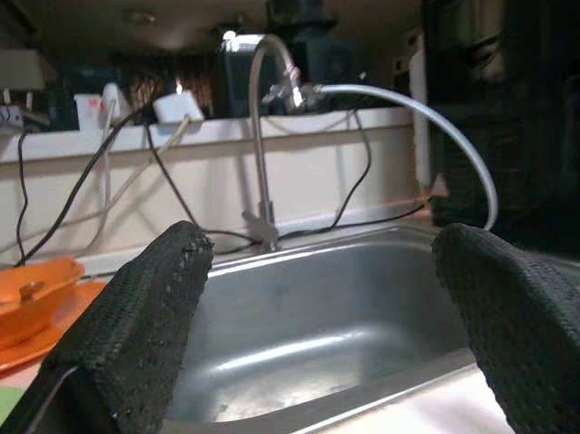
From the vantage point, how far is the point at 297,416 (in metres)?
0.235

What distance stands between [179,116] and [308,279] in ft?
1.103

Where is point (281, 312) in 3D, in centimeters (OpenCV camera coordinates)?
(-1.5, 15.9, 61.5)

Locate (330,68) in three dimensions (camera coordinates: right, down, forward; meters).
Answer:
(0.081, -0.296, 0.735)

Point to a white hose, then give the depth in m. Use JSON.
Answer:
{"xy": [444, 123], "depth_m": 0.472}

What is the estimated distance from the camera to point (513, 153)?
0.501m

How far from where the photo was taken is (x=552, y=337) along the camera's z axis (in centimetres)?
6.0

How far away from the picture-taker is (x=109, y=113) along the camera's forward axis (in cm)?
57.4

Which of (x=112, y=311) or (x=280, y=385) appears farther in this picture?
(x=280, y=385)

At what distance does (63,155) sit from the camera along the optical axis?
21.81 inches

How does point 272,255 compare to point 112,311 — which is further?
point 272,255

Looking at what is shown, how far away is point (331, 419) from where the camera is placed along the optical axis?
0.752ft

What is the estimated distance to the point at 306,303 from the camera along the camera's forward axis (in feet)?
2.060

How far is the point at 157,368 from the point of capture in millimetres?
69

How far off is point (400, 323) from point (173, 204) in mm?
439

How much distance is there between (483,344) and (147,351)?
0.069 m

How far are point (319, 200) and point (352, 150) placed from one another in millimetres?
122

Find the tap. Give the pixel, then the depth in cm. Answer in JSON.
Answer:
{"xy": [258, 137], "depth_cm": 60.9}

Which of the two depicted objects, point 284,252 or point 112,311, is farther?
point 284,252
